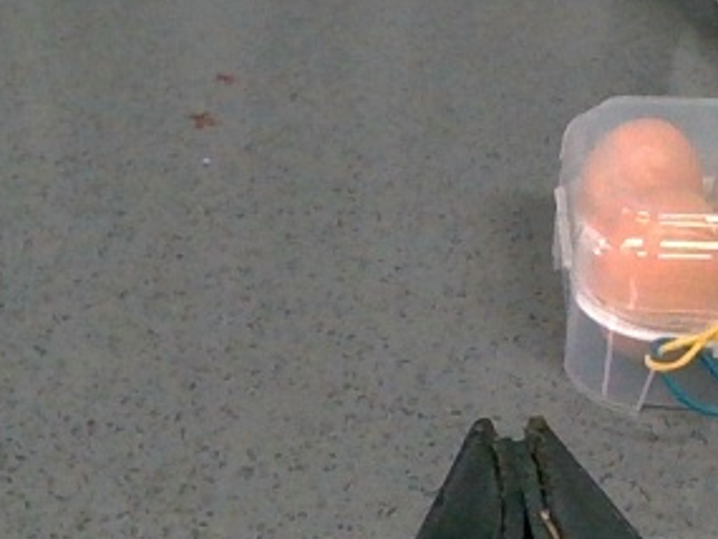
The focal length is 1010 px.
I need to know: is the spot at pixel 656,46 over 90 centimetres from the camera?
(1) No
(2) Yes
1

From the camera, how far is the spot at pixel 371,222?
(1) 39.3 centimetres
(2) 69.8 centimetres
1

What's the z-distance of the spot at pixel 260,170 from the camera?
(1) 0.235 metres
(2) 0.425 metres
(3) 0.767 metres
2

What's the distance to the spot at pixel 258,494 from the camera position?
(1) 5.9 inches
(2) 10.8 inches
2

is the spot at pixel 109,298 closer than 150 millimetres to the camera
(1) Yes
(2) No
2

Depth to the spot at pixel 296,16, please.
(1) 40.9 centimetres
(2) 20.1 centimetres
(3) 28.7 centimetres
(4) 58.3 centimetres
4

